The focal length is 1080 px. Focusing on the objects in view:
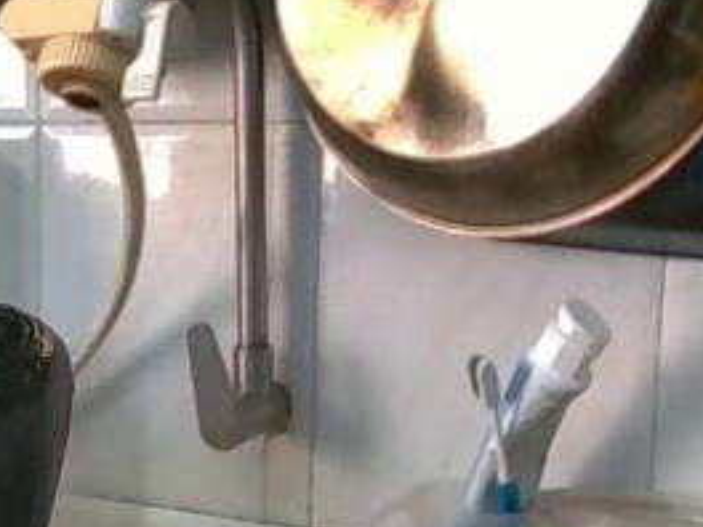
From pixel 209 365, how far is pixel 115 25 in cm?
20.1

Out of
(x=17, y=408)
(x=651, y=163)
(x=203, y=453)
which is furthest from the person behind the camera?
(x=203, y=453)

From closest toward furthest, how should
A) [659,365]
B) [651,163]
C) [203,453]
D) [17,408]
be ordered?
[17,408] → [651,163] → [659,365] → [203,453]

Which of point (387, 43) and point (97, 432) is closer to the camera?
point (387, 43)

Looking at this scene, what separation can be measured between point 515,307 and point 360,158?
115 mm

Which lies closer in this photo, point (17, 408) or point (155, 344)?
point (17, 408)

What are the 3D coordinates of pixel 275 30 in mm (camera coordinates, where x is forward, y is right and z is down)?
(594, -42, -127)

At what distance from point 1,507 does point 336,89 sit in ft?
1.565

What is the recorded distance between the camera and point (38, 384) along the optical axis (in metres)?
0.089

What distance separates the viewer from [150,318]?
650 millimetres

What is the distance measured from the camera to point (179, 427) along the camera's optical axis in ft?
2.122

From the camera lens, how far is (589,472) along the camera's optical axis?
1.853 feet

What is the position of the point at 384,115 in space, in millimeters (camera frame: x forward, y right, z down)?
(528, 16, -72)

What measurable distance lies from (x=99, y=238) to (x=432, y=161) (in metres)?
0.243

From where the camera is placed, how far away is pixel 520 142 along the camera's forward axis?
1.606ft

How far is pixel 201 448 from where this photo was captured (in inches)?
25.29

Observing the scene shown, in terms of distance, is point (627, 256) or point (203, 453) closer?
point (627, 256)

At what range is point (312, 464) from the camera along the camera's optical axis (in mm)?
619

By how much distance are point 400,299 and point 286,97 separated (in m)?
0.130

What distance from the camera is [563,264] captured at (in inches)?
22.35

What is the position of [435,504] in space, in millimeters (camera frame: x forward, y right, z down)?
(543, 42, 122)

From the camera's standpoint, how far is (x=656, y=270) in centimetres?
55.2

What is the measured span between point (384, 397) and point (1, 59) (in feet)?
1.071
